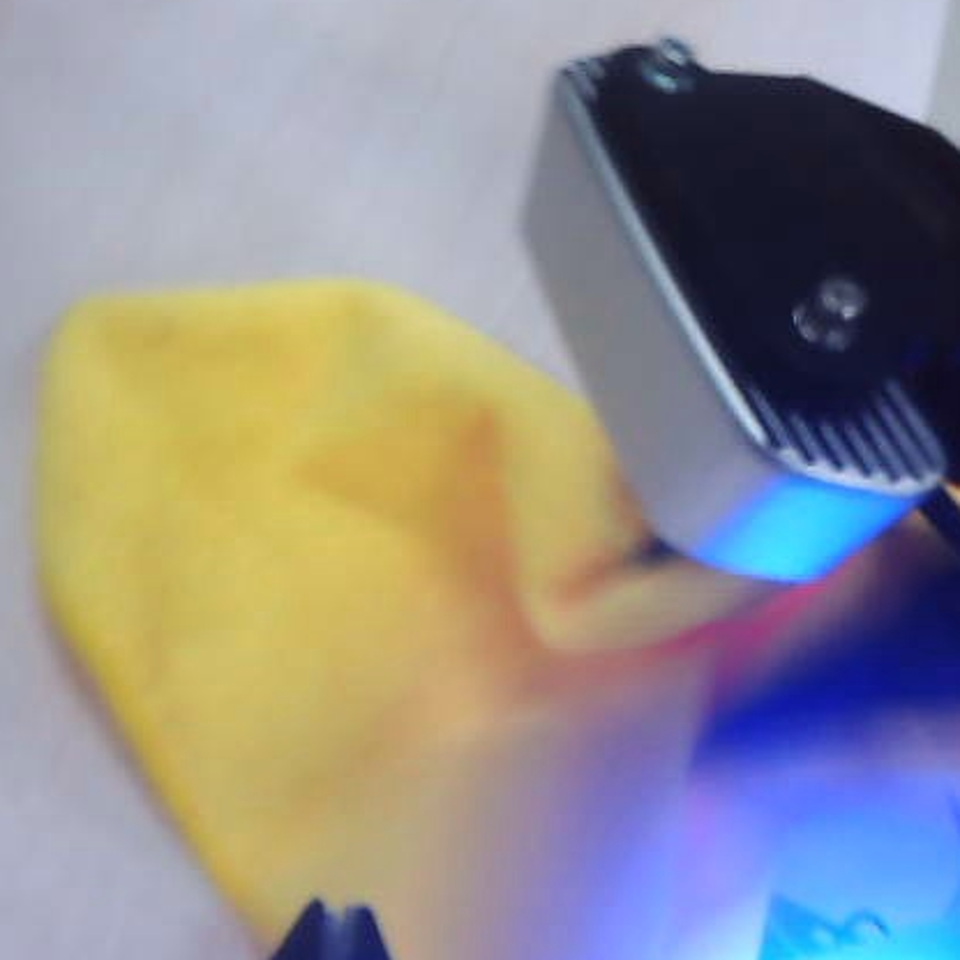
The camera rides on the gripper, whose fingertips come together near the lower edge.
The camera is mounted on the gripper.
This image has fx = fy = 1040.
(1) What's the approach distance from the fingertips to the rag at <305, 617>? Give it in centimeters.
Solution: 14.1 cm
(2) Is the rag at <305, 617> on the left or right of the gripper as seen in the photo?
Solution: left
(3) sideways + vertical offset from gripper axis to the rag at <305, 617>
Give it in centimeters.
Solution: 2.4 cm left, 6.6 cm down
